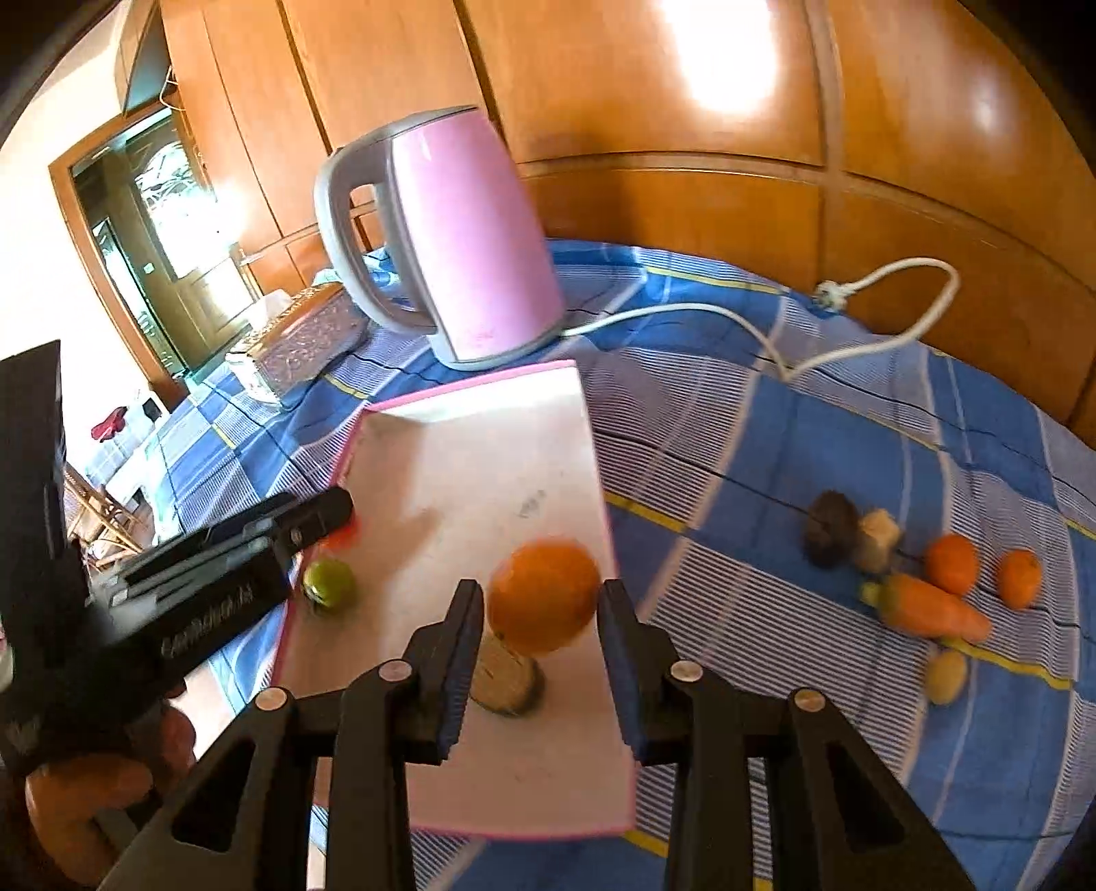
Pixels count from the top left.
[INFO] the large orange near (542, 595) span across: 3.6 cm
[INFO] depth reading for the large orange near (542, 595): 11.3 cm
